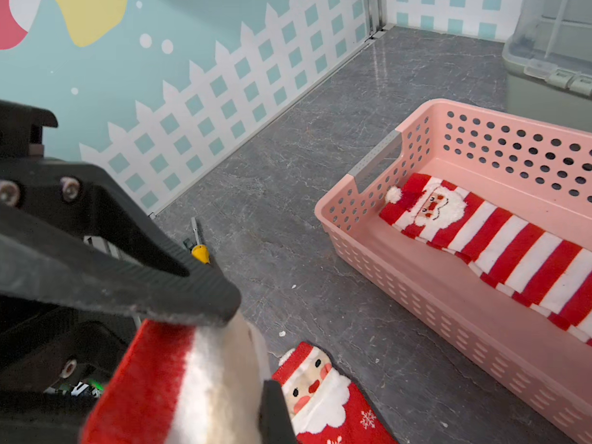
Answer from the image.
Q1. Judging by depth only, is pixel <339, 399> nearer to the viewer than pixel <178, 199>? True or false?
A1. True.

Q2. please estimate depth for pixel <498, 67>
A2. It's about 56.5cm away.

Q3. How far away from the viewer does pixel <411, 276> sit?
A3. That's 39.1cm.

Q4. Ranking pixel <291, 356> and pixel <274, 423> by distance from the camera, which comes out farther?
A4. Pixel <291, 356>, by depth.

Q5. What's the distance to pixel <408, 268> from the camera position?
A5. 39.7cm or so.

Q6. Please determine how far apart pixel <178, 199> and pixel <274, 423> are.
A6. 57.4cm

